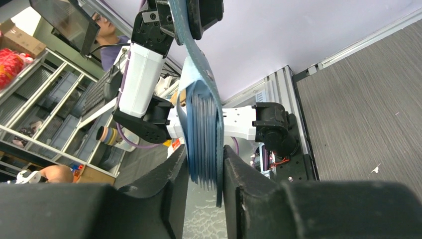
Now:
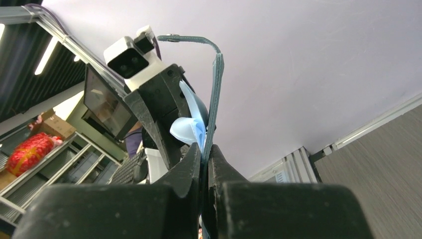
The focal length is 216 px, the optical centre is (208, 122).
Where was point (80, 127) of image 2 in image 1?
[52, 44]
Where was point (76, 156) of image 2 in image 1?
[52, 75]
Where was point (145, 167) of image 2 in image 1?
[117, 84]
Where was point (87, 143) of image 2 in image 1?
[63, 62]
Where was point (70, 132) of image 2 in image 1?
[40, 49]
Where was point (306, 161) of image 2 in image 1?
[288, 81]
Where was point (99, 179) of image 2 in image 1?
[81, 99]
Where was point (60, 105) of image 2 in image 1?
[19, 16]
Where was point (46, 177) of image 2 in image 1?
[24, 97]
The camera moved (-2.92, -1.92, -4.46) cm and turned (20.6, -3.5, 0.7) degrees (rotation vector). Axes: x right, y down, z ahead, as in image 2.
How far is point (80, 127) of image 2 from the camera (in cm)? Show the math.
Same point in image 1: (52, 44)
Lens distortion: small
Without the rotation = (52, 44) rotated by (-20.6, 3.5, -0.7) degrees = (79, 128)
Shift in x = 79 − 80 = -1 px, too small to triangulate
Estimated depth ≈ 402.7 cm
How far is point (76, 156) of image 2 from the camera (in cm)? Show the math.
Same point in image 1: (52, 75)
Lens distortion: small
Without the rotation = (52, 75) rotated by (-20.6, 3.5, -0.7) degrees = (73, 156)
Shift in x = 73 − 76 = -3 px, too small to triangulate
Estimated depth ≈ 375.9 cm
